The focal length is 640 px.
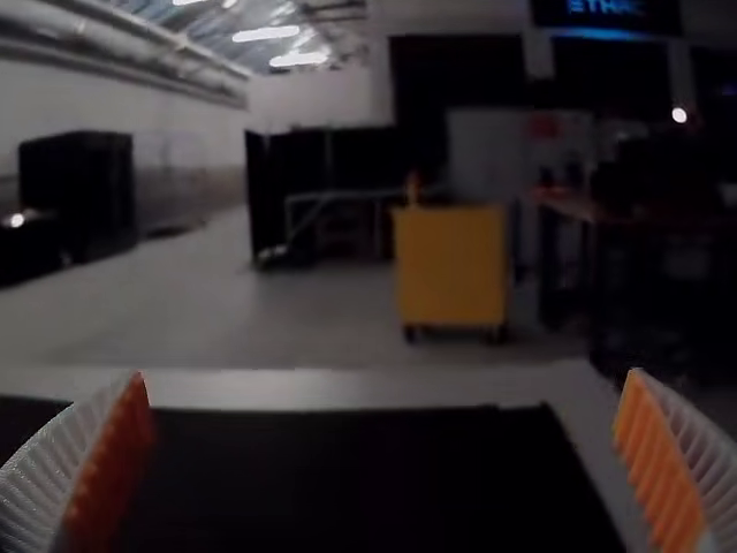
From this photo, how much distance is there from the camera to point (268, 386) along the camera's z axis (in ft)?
3.745

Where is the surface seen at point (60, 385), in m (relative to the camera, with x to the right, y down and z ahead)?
(-0.645, 0.194, 1.130)

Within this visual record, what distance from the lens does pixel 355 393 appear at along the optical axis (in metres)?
1.085

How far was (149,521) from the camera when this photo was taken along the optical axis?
630 mm

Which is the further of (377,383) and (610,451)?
(377,383)

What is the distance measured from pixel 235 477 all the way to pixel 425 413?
33.9 cm

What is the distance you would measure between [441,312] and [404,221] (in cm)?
65.2

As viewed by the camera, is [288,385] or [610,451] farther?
[288,385]

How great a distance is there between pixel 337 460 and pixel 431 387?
1.084 ft

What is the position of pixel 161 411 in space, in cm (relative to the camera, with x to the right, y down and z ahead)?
(-36.3, 20.5, 100.2)

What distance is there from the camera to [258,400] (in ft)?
3.495

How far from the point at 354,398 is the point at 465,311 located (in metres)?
3.189

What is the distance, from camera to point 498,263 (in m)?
4.078

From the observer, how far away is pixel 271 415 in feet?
3.233

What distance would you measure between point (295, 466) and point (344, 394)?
0.982 feet

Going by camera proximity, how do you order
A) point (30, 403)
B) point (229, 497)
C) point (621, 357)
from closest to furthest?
1. point (229, 497)
2. point (30, 403)
3. point (621, 357)

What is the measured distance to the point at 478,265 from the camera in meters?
4.112

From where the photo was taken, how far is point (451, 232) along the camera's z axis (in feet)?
13.514

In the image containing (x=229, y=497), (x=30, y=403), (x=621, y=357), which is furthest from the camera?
(x=621, y=357)

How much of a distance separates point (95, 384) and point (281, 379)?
386mm

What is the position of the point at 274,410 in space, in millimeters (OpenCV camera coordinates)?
(-166, 195, 1006)

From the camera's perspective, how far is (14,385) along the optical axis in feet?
3.667
